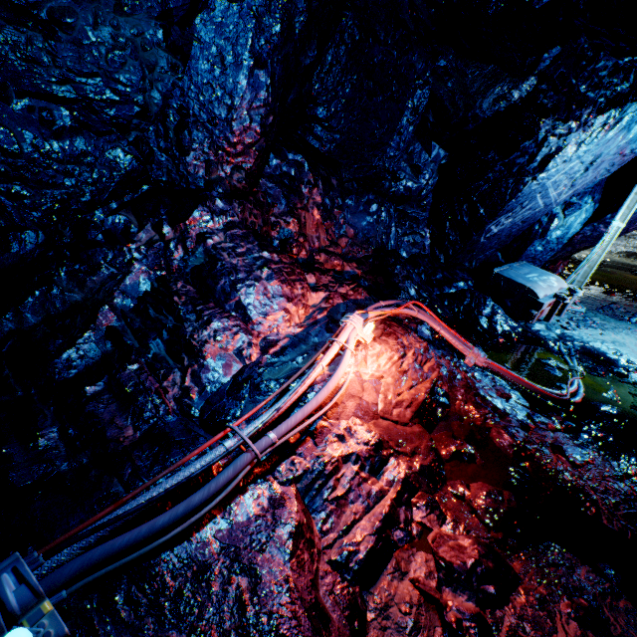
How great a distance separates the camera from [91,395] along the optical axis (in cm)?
219

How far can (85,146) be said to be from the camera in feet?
8.20

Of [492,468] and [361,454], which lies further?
[492,468]

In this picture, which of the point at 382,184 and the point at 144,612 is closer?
the point at 144,612

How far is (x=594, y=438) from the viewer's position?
136 inches

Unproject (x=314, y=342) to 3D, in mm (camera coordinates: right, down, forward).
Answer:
(-47, 256, 3350)

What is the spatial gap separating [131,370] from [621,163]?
8564 millimetres

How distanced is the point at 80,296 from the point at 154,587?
86.6 inches

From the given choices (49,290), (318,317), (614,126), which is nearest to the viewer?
(49,290)

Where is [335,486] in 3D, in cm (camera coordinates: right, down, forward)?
(13, 121, 229)

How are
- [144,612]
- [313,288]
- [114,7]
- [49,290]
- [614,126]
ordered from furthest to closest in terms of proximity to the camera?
[614,126], [313,288], [49,290], [114,7], [144,612]

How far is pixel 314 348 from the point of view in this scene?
3127 mm

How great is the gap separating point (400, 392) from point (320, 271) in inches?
71.7

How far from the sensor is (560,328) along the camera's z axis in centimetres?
615

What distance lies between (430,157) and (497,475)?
4468mm

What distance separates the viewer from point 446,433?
10.1 feet

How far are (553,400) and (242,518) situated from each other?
13.0ft

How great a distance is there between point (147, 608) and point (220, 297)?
2.24m

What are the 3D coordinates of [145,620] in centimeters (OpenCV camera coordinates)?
(-74, 129, 136)

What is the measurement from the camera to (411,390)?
333 cm

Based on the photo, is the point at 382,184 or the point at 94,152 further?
the point at 382,184

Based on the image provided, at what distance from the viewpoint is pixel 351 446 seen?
2.53 metres

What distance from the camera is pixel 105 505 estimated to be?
1.65m
